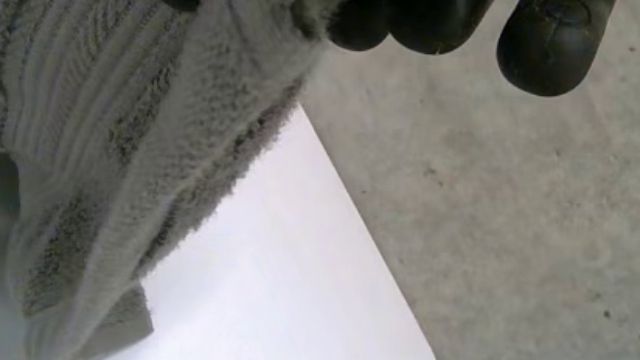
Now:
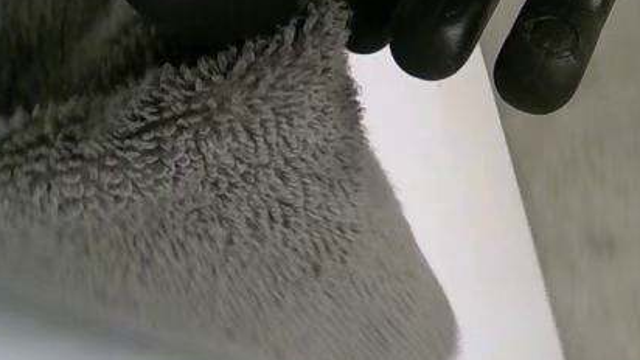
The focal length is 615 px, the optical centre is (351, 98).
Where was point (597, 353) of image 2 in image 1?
[342, 127]
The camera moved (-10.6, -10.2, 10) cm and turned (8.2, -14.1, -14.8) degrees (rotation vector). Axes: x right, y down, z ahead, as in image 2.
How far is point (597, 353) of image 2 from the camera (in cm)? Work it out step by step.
In image 1: (342, 127)
Lens distortion: small
Without the rotation = (342, 127) rotated by (-8.2, 14.1, 14.8) degrees = (476, 234)
Parallax in x = 476 − 597 = -121 px
Pixels from centre = 476 − 351 = 125 px
Depth = (focal length × move right − pixels from centre × move ahead) / parallax = (615 × (-10.6) − 125 × 10) / (-121) = (-6519 − 1250) / (-121) = -7769 / (-121) = 64.2 cm
